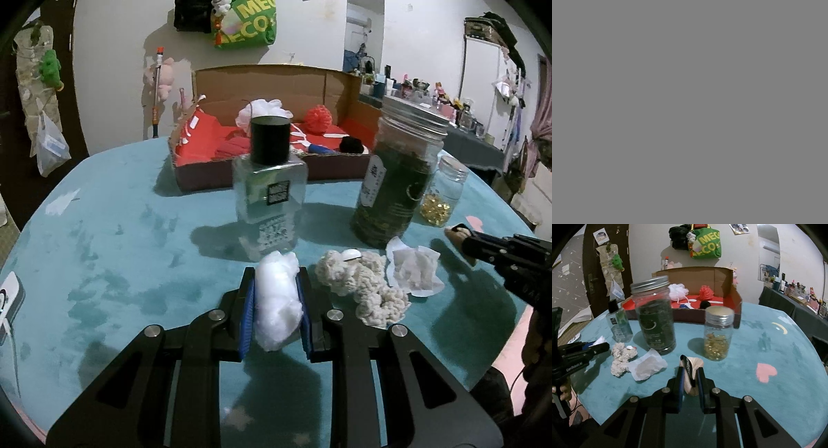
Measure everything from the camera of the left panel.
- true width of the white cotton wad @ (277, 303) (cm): 2
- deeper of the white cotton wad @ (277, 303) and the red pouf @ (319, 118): red pouf
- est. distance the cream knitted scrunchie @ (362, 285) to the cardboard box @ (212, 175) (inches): 7
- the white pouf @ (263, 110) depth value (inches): 13
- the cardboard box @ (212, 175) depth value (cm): 23
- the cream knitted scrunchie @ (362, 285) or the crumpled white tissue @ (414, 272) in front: cream knitted scrunchie
